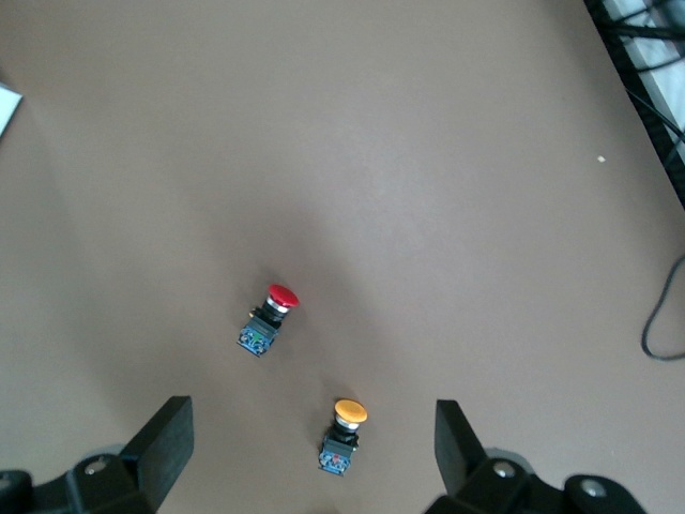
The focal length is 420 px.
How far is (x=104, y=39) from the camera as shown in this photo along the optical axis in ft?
1.532

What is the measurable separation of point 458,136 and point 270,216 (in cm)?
23.3

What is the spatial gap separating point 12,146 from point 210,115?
238mm

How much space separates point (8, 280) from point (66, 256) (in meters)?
0.080

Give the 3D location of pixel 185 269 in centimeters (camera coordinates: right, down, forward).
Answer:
(-18.9, 1.3, 48.9)

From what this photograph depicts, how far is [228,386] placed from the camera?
19.73 inches

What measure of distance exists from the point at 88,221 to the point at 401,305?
1.260ft

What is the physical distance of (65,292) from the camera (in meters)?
0.496

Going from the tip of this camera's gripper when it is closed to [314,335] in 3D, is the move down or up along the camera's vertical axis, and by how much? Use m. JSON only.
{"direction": "down", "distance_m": 0.032}

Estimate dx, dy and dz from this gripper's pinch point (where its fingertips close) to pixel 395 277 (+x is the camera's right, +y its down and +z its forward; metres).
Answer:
(0.069, -0.037, 0.320)

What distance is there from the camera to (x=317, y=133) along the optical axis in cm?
47.1

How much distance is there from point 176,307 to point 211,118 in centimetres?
22.6

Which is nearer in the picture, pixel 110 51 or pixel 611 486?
pixel 611 486

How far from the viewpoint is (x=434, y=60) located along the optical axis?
0.460 m

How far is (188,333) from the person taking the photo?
1.628 ft

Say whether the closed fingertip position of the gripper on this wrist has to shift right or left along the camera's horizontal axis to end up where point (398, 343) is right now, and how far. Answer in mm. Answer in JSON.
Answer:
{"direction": "right", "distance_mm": 74}

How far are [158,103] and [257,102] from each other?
0.374 feet

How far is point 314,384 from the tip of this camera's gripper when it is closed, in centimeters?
34.8

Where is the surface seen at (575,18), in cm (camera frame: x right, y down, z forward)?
(25.4, -26.4, 45.2)

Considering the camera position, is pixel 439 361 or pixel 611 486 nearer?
pixel 611 486

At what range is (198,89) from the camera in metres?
0.470

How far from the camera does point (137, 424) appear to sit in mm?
509

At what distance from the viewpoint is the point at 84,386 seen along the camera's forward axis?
0.506 meters

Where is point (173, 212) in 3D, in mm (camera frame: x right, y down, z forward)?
(-200, -54, 483)

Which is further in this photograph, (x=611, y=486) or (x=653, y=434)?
(x=653, y=434)
